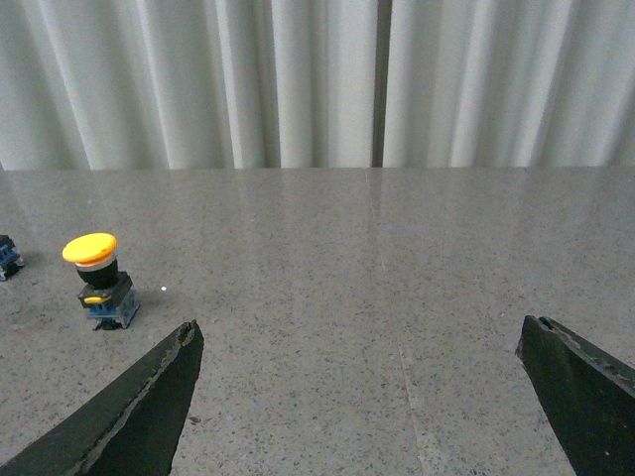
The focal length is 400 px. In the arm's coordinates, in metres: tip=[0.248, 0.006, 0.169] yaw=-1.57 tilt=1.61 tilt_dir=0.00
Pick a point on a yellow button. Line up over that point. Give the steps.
Yellow button: pixel (97, 277)
Where the gripper would land: below the image
Gap right in the image ≈ -0.190 m
Gap up in the image ≈ 0.190 m
Image right, in the arm's axes = (cos(yaw), sin(yaw)) = (cos(-1.57), sin(-1.57)) = (0.001, -1.000)
Image up, in the arm's axes = (-sin(yaw), cos(yaw)) = (1.000, 0.001)
Move = gap right × image right + gap up × image up = -0.190 × (0.001, -1.000) + 0.190 × (1.000, 0.001) = (0.190, 0.190) m
Goal = tip + move = (0.248, 0.006) + (0.190, 0.190) = (0.438, 0.196) m
Distance to move = √(0.190² + 0.190²) = 0.269 m
Lined up before the move (within 0.02 m)? 0.269 ≥ 0.02, so no
